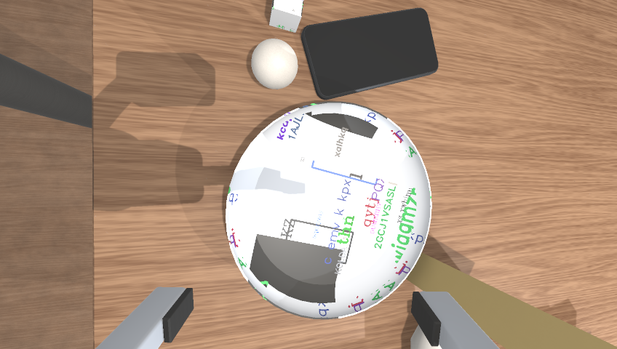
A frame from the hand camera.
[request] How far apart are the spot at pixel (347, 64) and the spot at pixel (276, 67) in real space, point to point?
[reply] About 8.2 cm.
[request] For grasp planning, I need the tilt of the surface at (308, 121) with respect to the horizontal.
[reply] About 38 deg.
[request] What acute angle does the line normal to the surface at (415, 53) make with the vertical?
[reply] About 0 deg.
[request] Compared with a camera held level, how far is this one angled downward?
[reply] About 75 deg.
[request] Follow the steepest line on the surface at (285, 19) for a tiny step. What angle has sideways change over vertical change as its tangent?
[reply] About 0 deg.
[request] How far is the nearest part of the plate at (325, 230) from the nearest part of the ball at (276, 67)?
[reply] About 2.2 cm.
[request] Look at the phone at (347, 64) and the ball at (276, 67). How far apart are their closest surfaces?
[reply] About 1.9 cm.
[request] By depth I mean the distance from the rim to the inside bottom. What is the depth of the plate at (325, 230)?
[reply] About 2.3 cm.
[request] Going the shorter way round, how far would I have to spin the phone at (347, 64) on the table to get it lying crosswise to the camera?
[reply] About 17 deg.
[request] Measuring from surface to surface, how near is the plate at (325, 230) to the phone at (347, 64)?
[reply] About 1.5 cm.
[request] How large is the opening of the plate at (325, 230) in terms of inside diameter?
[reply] About 19.8 cm.
